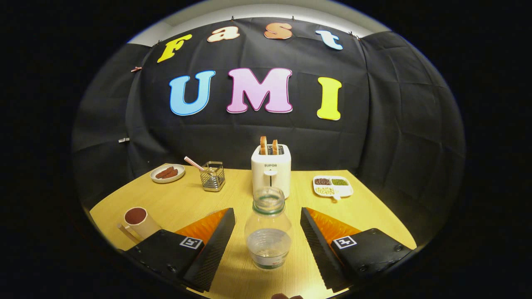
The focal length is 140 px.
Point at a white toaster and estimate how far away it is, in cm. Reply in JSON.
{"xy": [270, 165], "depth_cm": 37.4}
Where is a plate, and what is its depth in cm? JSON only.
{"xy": [337, 191], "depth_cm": 42.3}
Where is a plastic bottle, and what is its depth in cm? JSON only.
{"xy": [268, 225], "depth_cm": 12.6}
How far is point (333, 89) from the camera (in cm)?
63.8
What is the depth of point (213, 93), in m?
0.626
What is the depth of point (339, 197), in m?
0.392
